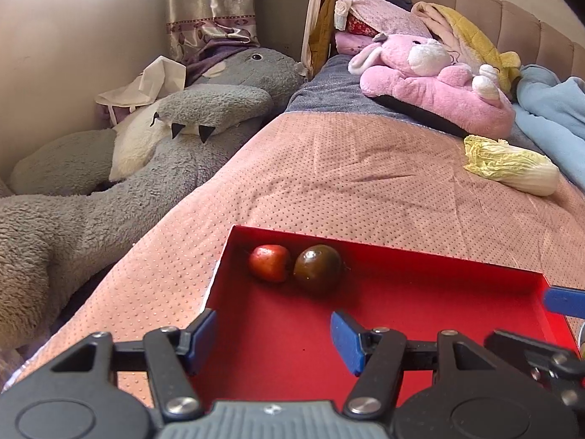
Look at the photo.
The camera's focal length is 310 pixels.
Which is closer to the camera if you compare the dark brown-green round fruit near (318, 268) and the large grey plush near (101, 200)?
the dark brown-green round fruit

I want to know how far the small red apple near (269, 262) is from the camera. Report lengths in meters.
0.23 meters

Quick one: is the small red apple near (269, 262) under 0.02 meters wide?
no

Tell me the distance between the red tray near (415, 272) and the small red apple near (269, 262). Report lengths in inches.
5 inches

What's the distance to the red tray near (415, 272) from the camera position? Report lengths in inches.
10 inches

